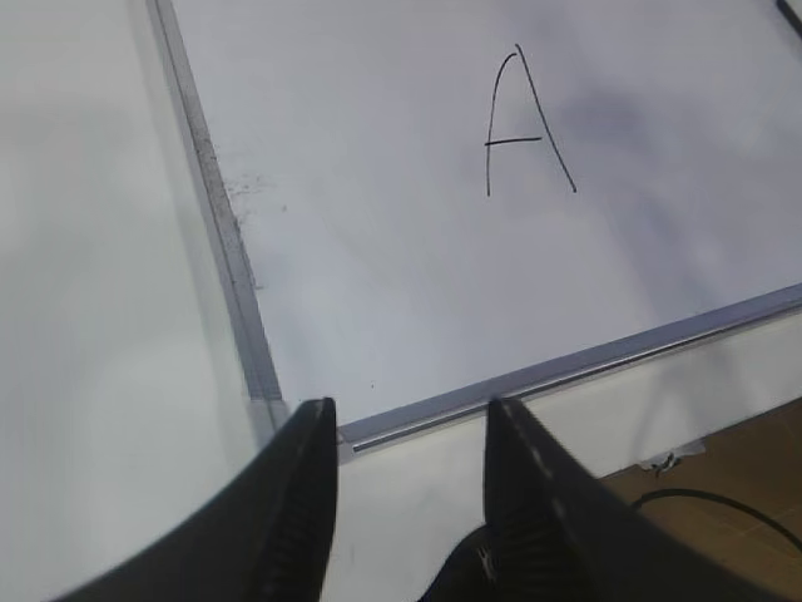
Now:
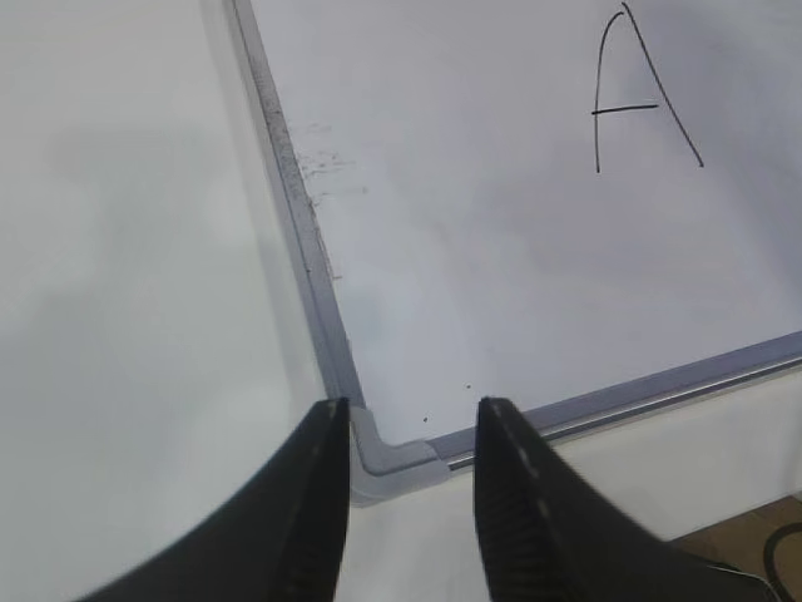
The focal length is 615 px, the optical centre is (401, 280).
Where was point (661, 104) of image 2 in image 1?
[543, 137]
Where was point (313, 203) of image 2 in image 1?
[238, 221]
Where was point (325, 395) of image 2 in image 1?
[248, 392]
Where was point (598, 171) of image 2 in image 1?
[489, 195]
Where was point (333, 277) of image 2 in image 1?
[256, 287]
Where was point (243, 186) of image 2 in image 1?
[174, 205]
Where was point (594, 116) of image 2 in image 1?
[487, 146]
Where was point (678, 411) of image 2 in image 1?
[547, 398]
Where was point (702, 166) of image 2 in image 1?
[575, 191]
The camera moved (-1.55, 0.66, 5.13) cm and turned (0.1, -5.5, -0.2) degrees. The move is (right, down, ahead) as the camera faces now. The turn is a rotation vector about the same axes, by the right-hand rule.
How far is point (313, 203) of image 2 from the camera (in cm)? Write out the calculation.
Same point in image 1: (238, 221)
Lens distortion: small
Without the rotation = (238, 221) rotated by (-0.1, 5.5, 0.2) degrees = (300, 223)
Disparity in y = 223 - 203 = 20 px
Pixels from centre = 223 - 280 = -57 px
Depth = (focal length * move down - pixels from centre * move ahead) / disparity = (615 * 0.66 - (-57) * 5.13) / 20 = (405.9 - (-292.41)) / 20 = 698.31 / 20 = 34.9 cm
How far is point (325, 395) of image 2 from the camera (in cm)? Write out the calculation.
Same point in image 1: (248, 392)
Lens distortion: small
Without the rotation = (248, 392) rotated by (-0.1, 5.5, 0.2) degrees = (309, 391)
Disparity in x = 309 - 325 = -16 px
Pixels from centre = 309 - 401 = -92 px
Depth = (focal length * move right - pixels from centre * move ahead) / disparity = (615 * (-1.55) - (-92) * 5.13) / (-16) = (-953.25 - (-471.96)) / (-16) = -481.29 / (-16) = 30.1 cm
